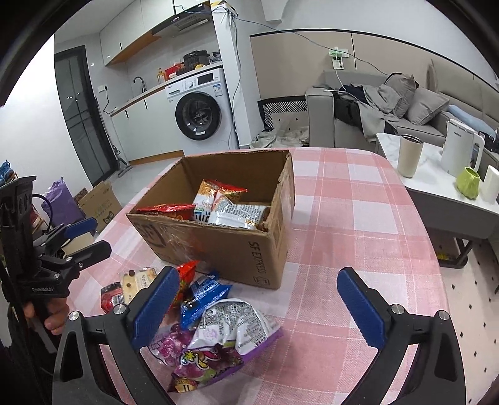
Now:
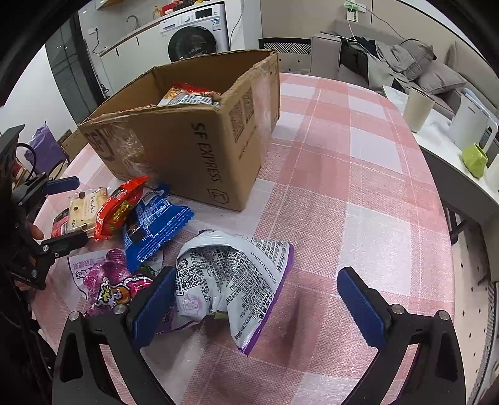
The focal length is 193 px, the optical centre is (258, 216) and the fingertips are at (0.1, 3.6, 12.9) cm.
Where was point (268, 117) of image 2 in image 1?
[289, 212]
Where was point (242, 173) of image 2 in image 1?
[279, 264]
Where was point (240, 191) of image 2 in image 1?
[278, 276]
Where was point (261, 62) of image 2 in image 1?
[283, 174]
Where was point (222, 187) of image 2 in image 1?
[265, 276]
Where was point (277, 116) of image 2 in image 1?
[294, 203]
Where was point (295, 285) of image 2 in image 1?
[322, 336]
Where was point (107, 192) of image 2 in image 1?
[155, 272]
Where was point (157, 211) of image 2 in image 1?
[209, 288]
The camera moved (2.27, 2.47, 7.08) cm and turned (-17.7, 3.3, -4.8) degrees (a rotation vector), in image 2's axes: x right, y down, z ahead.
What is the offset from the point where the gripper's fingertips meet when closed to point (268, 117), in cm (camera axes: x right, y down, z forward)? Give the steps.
In image 1: (289, 212)
Lens distortion: too large to triangulate
Estimated depth ≈ 20.1 cm
Right of the camera ≈ 1.3 cm
Down from the camera ≈ -11.4 cm
From the fingertips = (right, down, depth) - fingertips = (1.3, -11.4, 20.1) - (0.1, 3.6, 12.9) = (1.2, -15.0, 7.2) cm
Is that point where the fingertips would close? no
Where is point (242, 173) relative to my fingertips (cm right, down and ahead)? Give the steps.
In image 1: (279, 264)
Lens distortion: too large to triangulate
Estimated depth ≈ 15.3 cm
Right of the camera = (x - centre x) × depth / focal length = (242 - 258) × 15.3 / 193 = -1.3 cm
Down from the camera = (y - centre y) × depth / focal length = (173 - 216) × 15.3 / 193 = -3.4 cm
From the fingertips = (right, down, depth) - fingertips = (-1.3, -3.4, 15.3) - (0.1, 3.6, 12.9) = (-1.4, -7.0, 2.4) cm
Is that point where the fingertips would close? no
